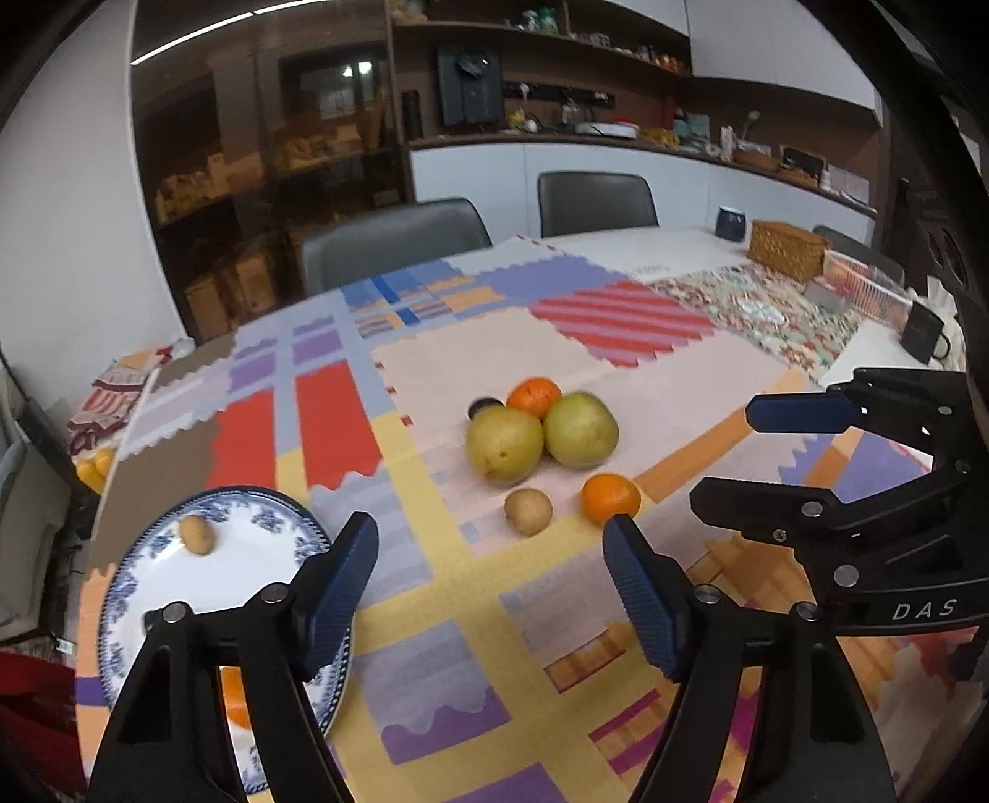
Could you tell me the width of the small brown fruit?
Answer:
approx. 1.1 inches
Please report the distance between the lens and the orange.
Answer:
approx. 7.9 inches
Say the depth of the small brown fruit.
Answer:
approx. 8.0 inches
